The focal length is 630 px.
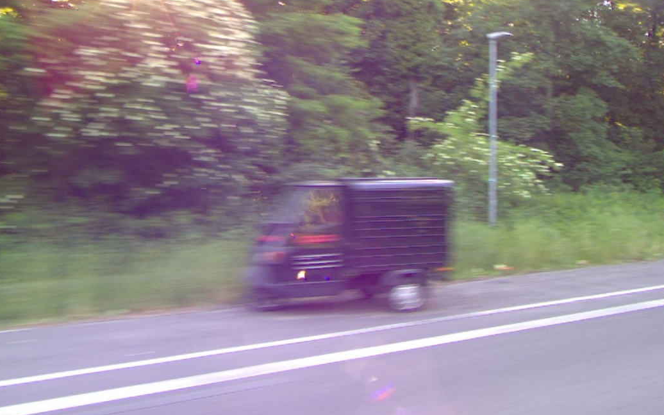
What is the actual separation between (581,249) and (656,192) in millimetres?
14385

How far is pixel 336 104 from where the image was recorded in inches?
698

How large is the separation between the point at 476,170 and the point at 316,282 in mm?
12616

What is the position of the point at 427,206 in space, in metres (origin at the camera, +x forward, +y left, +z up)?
(7.78, -1.12, 0.02)

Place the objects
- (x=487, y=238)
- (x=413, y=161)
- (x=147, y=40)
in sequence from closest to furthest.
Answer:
(x=147, y=40) → (x=487, y=238) → (x=413, y=161)

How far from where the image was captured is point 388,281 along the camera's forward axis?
7.90m

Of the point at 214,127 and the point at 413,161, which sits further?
the point at 413,161

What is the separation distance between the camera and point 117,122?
10670mm

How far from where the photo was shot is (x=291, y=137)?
19256 mm

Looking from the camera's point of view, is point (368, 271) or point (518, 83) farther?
point (518, 83)

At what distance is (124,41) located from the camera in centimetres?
1037

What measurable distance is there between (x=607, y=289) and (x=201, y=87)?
7.57 m

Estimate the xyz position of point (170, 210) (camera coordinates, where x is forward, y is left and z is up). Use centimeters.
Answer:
(1278, 335, -7)

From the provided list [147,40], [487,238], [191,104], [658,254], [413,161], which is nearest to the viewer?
[147,40]

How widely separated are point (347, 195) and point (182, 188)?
772 centimetres

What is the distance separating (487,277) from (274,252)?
14.4 ft

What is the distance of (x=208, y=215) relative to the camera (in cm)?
1327

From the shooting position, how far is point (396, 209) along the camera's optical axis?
25.5 ft

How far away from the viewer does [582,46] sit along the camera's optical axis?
26.3m

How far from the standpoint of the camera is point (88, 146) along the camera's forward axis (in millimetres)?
12524

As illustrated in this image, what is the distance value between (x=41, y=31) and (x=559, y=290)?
8443 millimetres

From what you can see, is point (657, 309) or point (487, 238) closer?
point (657, 309)

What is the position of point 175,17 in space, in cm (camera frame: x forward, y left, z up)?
(1077, 276, 322)
